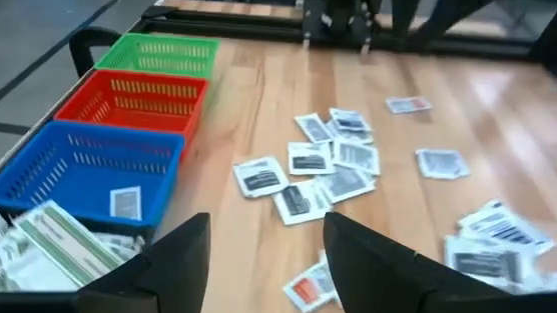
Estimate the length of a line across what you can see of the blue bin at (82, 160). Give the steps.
True size ~ 15.6 cm
Opposite edges: (10, 161), (174, 182)
Size in the image = sqrt((174 - 10)**2 + (182 - 161)**2) = 165 px
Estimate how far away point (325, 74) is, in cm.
53.1
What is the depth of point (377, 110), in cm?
46.4
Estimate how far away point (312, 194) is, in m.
0.351
